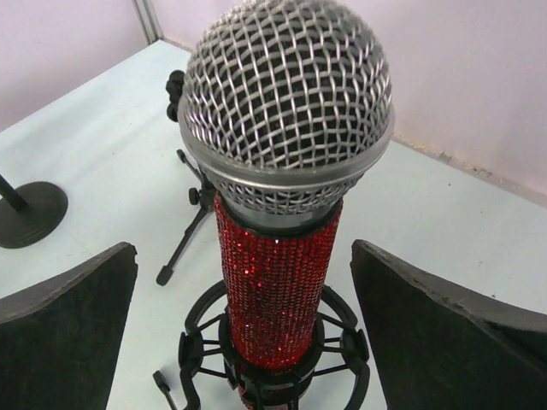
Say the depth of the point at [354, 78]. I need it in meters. 0.074
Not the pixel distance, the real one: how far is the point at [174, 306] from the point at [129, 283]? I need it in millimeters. 277
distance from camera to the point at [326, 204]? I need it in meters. 0.093
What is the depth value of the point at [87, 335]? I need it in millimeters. 99
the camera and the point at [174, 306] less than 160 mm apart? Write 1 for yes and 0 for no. 0
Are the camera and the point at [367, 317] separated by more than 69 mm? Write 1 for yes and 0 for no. 1
